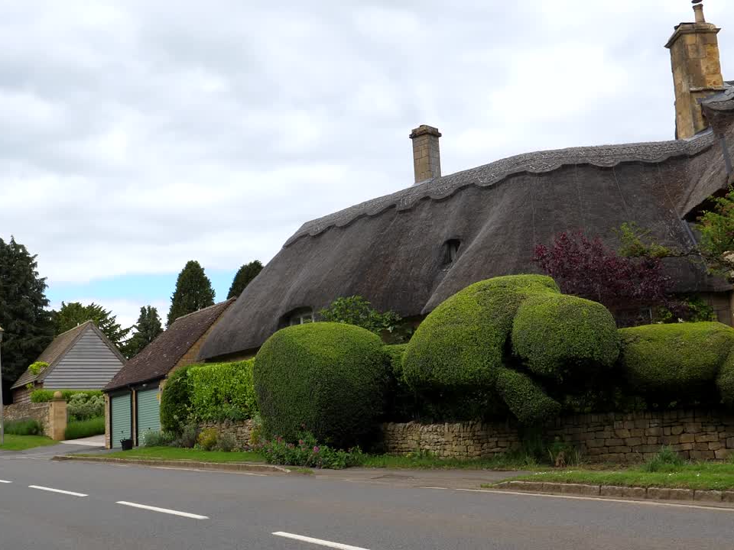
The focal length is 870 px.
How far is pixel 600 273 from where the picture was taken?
739 inches

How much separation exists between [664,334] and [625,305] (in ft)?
12.6

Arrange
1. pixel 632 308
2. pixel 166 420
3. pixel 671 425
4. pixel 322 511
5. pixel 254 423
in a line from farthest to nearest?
1. pixel 166 420
2. pixel 254 423
3. pixel 632 308
4. pixel 671 425
5. pixel 322 511

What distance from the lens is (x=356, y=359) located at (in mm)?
18692

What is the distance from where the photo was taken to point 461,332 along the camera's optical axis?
52.6 feet

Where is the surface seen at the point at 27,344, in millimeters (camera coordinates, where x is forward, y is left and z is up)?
(47814, 18957, -3913)

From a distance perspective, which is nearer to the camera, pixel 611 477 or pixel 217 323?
pixel 611 477

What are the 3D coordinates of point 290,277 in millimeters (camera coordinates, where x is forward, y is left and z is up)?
(31058, 2761, -97)

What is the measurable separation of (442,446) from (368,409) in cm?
190

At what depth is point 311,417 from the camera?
1842 cm

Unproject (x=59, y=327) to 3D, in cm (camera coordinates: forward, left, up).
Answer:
(6621, 2379, -405)

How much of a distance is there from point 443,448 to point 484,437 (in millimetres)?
1011

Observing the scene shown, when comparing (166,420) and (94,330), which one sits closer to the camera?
(166,420)

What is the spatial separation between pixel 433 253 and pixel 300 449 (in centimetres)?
899

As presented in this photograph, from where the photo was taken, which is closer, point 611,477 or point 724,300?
point 611,477

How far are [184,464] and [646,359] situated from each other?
11.4 m

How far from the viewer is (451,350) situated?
16.0m

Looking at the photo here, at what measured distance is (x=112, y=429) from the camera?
33.5 m

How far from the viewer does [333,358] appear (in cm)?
1841

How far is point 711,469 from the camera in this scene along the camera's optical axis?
12.1 m

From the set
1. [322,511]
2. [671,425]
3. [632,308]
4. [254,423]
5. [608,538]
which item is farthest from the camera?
[254,423]

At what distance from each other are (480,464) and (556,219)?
904cm

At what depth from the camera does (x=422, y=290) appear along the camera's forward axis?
947 inches
